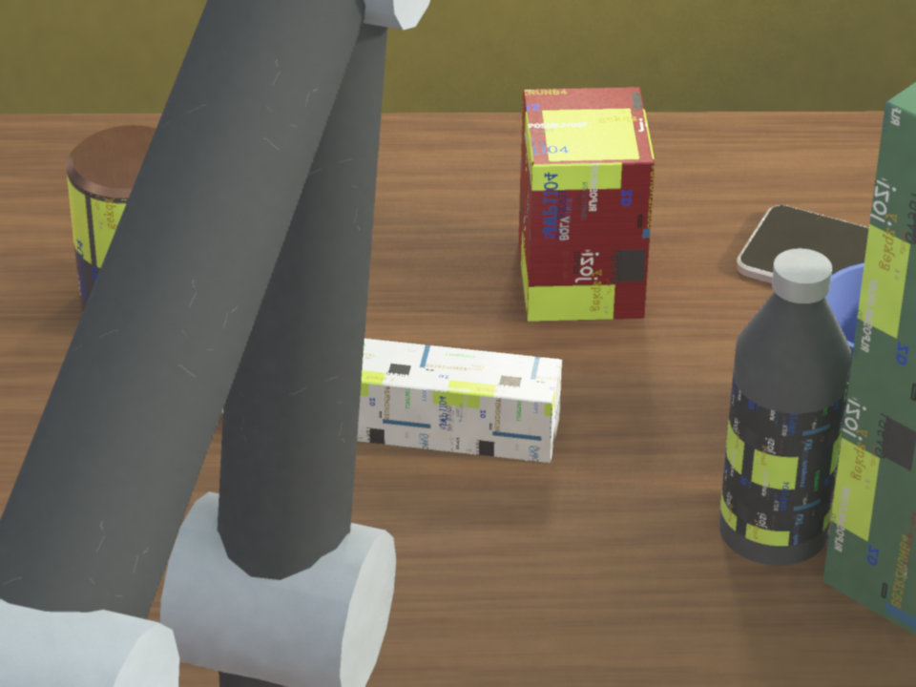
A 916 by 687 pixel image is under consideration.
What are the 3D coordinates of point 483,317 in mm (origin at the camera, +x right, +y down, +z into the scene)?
(16, -16, 1650)

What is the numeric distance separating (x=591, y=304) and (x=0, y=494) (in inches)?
14.88

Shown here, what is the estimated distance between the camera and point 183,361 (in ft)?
3.17

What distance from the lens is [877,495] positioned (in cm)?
140.5

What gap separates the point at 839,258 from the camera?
5.534 feet

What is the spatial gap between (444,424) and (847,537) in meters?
0.25

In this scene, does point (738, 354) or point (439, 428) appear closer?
point (738, 354)

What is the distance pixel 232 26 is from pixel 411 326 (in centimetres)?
62.4

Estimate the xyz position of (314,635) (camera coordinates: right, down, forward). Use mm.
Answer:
(-63, 129, 1183)

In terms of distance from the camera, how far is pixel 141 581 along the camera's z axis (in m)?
0.94

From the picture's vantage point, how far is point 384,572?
122.9cm

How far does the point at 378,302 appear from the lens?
166.0 centimetres

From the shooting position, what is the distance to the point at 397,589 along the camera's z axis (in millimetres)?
1462

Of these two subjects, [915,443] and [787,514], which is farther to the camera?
[787,514]

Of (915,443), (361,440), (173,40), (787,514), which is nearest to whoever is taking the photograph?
(915,443)

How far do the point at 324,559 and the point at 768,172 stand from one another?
2.211 feet

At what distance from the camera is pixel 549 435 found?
1.53 m
